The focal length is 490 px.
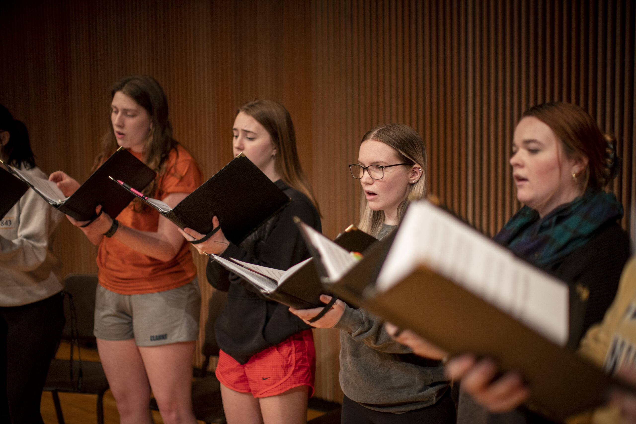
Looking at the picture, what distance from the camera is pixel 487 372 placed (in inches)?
31.4

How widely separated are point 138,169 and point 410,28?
1.96m

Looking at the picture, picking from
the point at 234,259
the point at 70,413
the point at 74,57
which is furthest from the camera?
the point at 74,57

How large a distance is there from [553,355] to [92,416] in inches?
140

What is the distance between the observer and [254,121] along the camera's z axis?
1.99 m

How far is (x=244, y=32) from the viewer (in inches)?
147

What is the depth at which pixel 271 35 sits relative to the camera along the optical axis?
360 centimetres

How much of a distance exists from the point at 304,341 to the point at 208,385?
0.98 metres

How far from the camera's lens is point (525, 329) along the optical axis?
2.31ft

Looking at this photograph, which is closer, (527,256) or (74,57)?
(527,256)

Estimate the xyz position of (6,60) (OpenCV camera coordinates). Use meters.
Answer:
(-3.38, -1.64, 5.29)

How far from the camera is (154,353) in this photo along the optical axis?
2.08 meters

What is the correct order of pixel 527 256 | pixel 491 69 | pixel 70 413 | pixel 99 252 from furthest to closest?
pixel 70 413 → pixel 491 69 → pixel 99 252 → pixel 527 256

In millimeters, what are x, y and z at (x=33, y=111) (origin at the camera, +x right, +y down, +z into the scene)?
(-2990, -1056, 5137)

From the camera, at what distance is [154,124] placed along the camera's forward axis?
7.41 feet

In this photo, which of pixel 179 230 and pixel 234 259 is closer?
pixel 234 259

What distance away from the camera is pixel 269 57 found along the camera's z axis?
361 cm

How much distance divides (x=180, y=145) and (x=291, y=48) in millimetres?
1529

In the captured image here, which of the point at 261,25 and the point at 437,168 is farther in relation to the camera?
the point at 261,25

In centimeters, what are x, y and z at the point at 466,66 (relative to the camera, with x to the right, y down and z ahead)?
(87, -86, 287)

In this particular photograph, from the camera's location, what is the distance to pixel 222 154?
3.92 meters

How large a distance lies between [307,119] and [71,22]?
292 centimetres

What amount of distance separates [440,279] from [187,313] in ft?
5.60
